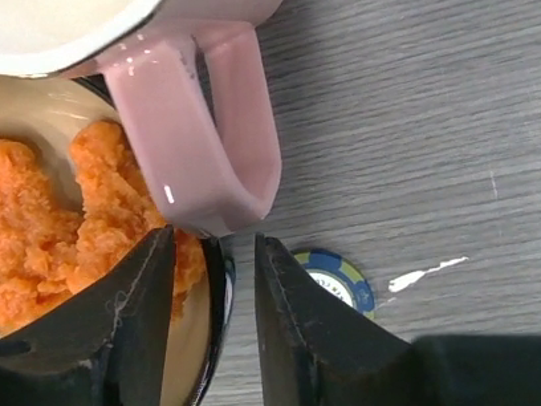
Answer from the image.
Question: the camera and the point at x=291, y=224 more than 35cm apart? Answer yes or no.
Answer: no

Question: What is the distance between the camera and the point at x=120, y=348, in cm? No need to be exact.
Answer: 8cm

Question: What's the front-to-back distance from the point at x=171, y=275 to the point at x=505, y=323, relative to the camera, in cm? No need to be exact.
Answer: 5cm

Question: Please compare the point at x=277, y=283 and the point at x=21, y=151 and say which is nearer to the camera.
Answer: the point at x=277, y=283

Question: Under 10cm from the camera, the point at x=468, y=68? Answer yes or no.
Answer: no

